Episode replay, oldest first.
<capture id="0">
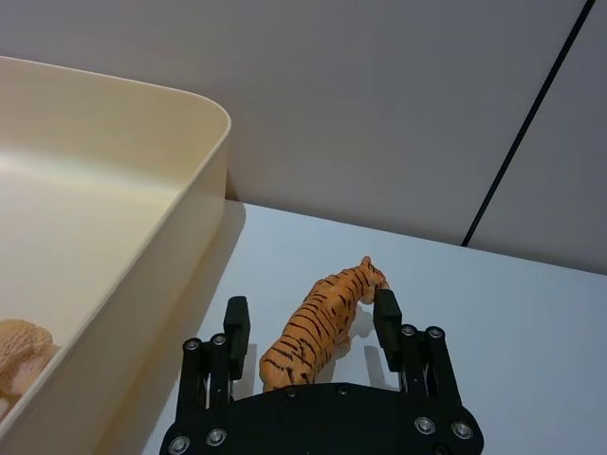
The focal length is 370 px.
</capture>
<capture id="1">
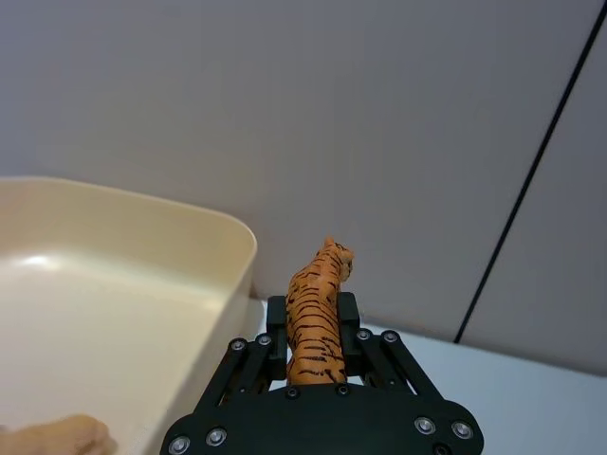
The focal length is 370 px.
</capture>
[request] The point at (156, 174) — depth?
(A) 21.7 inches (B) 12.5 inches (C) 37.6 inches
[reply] B
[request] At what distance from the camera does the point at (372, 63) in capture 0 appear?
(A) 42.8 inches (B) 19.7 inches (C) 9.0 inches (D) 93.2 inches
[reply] C
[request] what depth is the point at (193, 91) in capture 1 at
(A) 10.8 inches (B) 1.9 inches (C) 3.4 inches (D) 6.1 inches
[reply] A
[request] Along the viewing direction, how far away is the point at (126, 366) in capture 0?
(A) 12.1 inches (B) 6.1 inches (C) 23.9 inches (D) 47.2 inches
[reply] B
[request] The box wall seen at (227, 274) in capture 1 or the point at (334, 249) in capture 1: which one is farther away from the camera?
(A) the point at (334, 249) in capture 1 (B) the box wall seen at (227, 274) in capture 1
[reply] B
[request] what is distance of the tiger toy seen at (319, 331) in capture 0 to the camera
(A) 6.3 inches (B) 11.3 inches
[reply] A
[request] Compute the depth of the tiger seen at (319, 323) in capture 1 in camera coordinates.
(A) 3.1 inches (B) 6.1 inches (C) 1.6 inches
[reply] B
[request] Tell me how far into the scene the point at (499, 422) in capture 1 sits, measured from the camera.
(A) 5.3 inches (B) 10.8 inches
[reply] B
